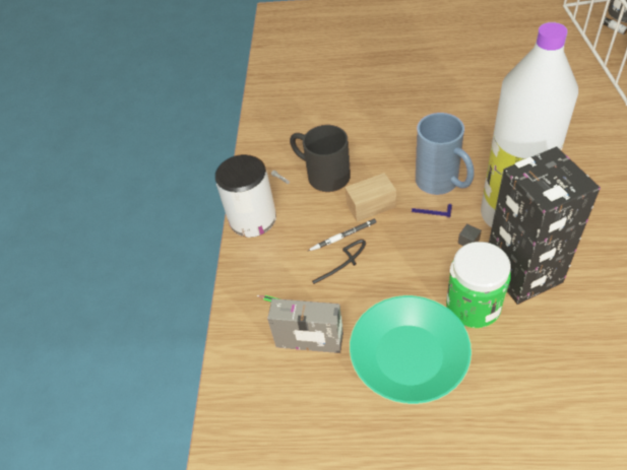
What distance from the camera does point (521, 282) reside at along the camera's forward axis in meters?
0.80

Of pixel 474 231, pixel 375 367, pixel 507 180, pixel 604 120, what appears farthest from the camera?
pixel 604 120

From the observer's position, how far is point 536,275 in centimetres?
79.3

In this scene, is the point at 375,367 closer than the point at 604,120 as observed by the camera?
Yes

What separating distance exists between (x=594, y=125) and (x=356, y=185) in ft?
1.38

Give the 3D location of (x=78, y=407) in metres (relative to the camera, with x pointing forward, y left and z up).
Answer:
(1.481, 0.554, -0.408)

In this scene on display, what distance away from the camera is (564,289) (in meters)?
0.84

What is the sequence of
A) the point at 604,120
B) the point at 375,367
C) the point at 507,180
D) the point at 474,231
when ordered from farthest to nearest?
the point at 604,120 > the point at 474,231 > the point at 375,367 > the point at 507,180

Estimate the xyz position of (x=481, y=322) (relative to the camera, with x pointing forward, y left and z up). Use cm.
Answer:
(80.2, -21.5, -11.2)

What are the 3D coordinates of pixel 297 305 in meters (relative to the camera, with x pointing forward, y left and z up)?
(0.778, 0.020, -0.087)

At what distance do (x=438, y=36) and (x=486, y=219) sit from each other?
47.1cm

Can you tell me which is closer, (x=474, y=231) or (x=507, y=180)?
(x=507, y=180)

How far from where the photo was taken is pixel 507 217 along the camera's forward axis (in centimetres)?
76.5

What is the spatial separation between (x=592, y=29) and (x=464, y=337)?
2.410ft

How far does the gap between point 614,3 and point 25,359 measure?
1545 millimetres

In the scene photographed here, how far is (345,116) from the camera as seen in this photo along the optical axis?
1.10 meters

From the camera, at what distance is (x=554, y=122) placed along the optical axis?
0.74 m

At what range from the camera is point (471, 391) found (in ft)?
2.52

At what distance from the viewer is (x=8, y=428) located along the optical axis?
1465 millimetres

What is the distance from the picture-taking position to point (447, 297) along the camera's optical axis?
2.693 ft

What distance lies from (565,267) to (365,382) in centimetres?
30.3

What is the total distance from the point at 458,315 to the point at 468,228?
0.476ft
